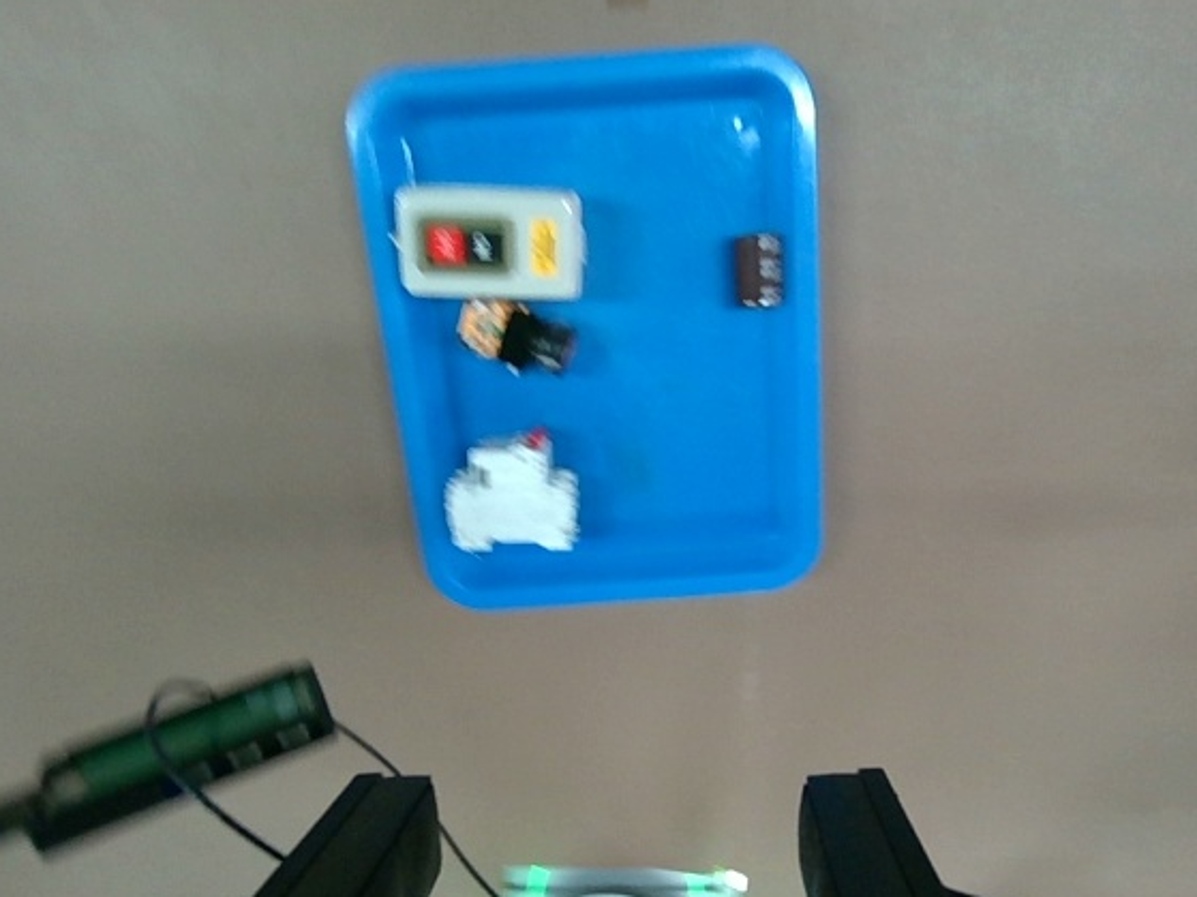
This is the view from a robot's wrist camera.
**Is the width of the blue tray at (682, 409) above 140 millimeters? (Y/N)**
Y

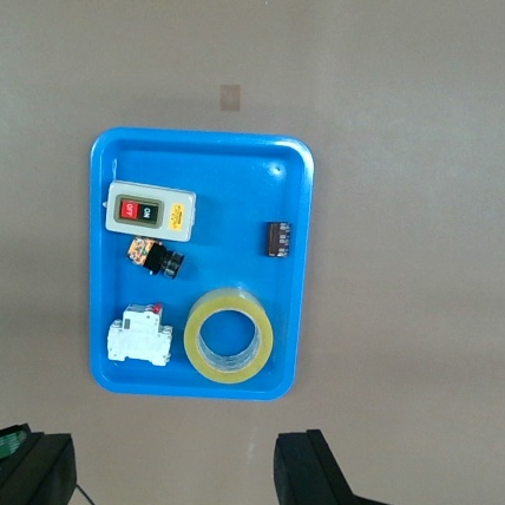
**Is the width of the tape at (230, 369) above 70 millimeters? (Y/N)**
Y

